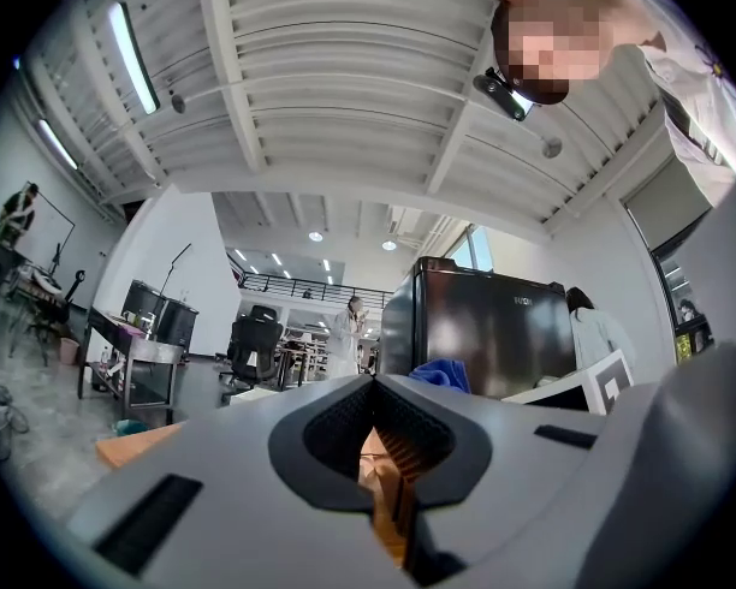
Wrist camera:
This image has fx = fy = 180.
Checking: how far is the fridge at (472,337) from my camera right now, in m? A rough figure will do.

0.26 m

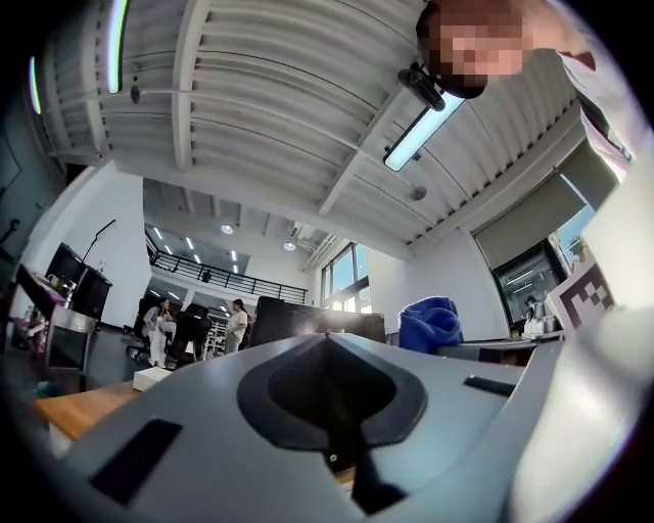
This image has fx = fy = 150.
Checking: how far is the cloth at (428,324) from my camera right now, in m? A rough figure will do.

0.13 m

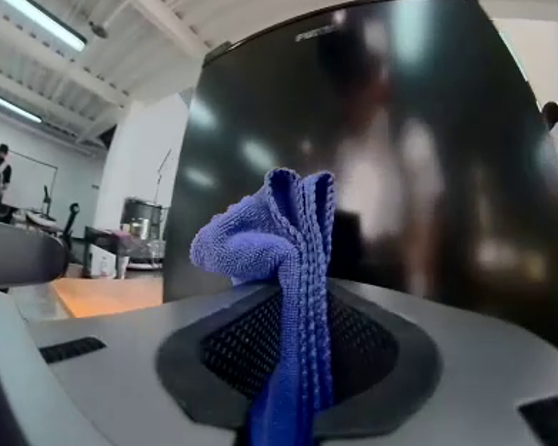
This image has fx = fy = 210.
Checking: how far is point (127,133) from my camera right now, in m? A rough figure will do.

2.76 m

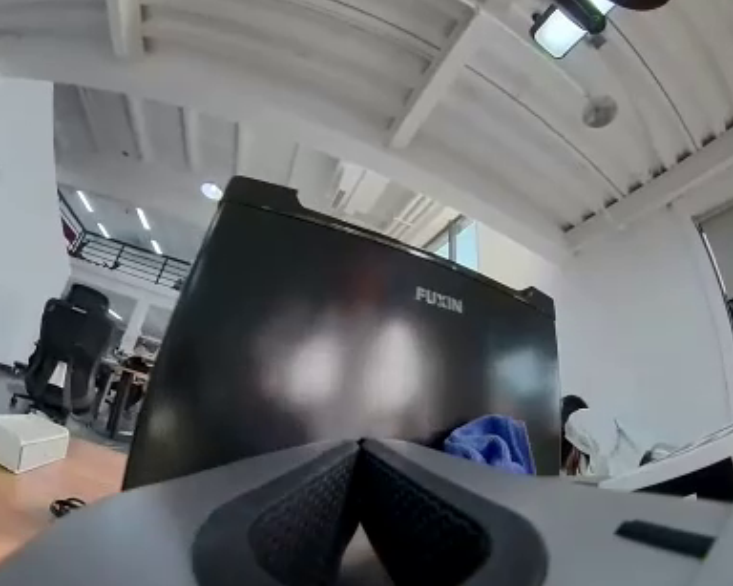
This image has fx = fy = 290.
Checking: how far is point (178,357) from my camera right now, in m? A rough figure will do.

0.17 m

